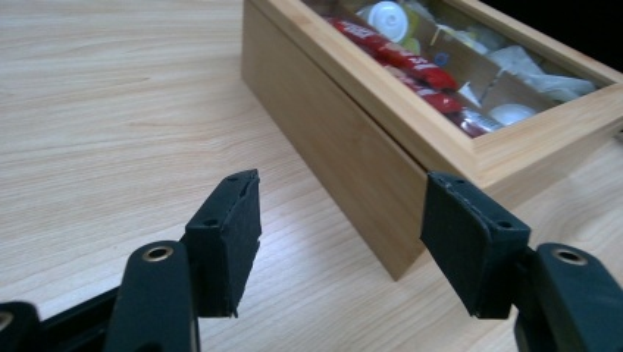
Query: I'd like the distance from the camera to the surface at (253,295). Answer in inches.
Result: 6.7 inches
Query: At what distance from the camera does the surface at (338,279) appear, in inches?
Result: 7.3 inches
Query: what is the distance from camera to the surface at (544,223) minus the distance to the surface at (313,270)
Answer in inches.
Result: 2.5 inches
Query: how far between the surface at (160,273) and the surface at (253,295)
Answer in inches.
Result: 4.7 inches
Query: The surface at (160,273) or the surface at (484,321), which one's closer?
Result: the surface at (160,273)
